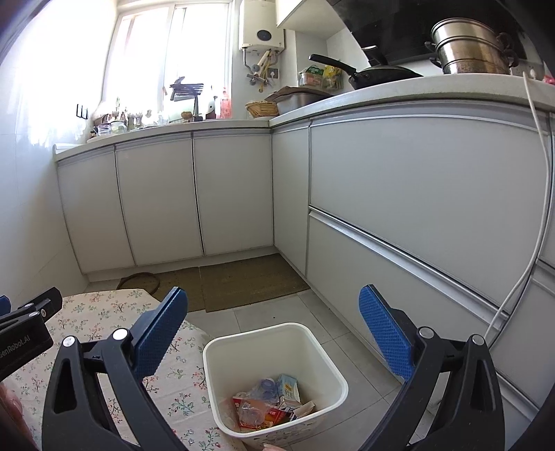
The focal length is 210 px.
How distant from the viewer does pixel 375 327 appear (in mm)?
85

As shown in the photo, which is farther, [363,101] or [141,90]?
[141,90]

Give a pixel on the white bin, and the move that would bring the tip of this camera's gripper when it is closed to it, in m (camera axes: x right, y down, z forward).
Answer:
(274,378), offset (0.003, 0.361, 0.343)

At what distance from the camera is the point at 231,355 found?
40.0 centimetres

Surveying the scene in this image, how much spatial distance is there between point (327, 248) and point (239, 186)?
0.570 m

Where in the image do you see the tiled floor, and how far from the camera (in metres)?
[278, 312], 0.831 metres

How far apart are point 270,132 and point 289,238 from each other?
1.811 feet

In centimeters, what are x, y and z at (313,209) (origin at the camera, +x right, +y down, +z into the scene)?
(14.5, -7.3, 77.0)

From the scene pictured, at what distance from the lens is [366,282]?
54.0 cm

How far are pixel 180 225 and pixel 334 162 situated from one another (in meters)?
0.793

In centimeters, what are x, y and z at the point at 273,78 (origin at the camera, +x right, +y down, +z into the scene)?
(0.3, -120.4, 139.4)

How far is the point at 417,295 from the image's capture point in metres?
0.373

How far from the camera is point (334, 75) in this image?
110.0 cm

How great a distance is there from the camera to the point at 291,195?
0.936 meters

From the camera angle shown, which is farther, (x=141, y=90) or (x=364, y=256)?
(x=141, y=90)

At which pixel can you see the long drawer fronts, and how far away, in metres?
(427, 222), 0.344 metres

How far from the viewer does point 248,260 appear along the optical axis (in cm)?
123.6

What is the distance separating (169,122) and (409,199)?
4.693ft

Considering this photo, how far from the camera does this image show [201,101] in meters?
1.194

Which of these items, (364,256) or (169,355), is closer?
(169,355)
